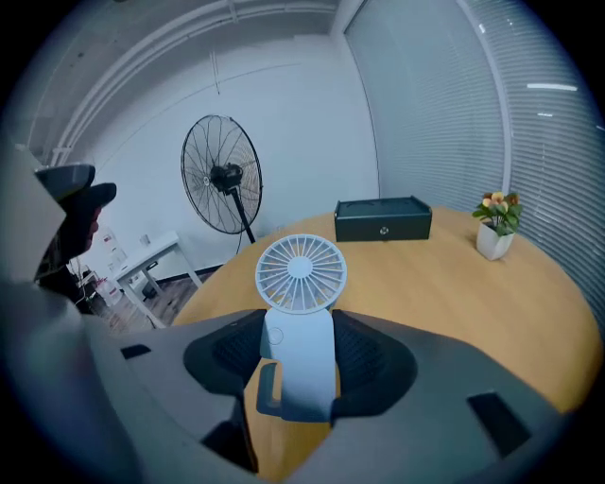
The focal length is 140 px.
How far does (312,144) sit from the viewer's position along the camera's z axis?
124.5cm

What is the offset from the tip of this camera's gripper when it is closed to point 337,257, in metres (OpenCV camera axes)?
(0.035, -0.039, 0.001)

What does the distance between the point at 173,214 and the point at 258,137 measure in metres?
1.429

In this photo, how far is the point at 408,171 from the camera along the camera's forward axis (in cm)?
88.9

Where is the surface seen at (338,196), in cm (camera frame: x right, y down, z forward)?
(39.4, -46.3, 145.6)

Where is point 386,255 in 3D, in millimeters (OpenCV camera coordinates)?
(192, 36, 297)

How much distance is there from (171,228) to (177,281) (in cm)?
112.9

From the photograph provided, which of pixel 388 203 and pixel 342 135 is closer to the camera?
pixel 388 203

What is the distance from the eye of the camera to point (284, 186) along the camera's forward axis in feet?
4.726

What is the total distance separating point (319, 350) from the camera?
0.263 ft

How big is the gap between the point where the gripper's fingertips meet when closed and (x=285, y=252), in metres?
0.044

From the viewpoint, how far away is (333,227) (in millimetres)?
485

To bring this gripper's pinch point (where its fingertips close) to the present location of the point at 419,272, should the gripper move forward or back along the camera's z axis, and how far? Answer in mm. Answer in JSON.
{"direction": "forward", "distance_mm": 121}

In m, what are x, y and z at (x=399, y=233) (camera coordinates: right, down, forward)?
(0.248, -0.015, 0.323)

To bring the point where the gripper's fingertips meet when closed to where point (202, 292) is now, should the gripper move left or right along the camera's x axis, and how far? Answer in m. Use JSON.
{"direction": "left", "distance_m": 0.252}

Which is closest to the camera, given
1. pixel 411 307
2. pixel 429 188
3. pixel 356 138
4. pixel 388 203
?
pixel 411 307

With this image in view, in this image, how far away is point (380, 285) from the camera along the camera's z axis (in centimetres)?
23.0

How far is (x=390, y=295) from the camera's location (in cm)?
20.7

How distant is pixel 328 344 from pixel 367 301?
0.161 m

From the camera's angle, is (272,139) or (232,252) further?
(232,252)

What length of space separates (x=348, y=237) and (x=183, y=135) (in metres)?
1.958

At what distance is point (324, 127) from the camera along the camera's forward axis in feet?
3.846

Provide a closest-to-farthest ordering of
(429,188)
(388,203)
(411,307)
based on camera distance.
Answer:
(411,307)
(388,203)
(429,188)

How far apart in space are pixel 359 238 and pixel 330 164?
121.6cm

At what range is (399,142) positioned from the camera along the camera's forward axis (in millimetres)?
859

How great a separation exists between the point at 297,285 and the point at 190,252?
2.299 meters

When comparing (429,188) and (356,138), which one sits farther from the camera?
(356,138)
